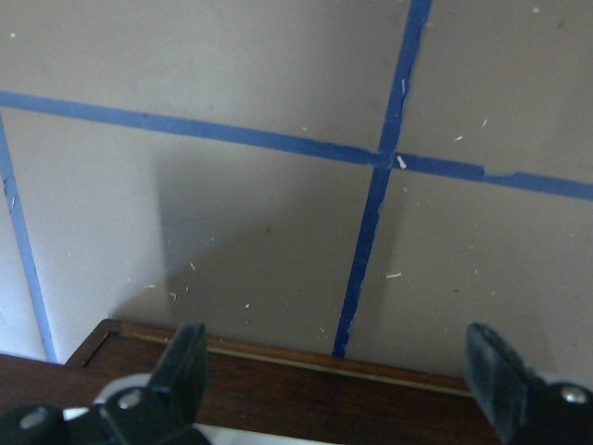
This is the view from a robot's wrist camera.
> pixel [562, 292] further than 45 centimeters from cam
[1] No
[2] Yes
[1]
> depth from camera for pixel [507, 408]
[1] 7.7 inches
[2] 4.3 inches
[2]
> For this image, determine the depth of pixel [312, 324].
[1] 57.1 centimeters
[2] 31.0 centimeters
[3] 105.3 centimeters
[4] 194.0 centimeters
[2]
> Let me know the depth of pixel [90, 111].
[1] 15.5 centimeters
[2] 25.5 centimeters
[2]
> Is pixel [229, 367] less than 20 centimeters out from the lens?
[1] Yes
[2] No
[2]
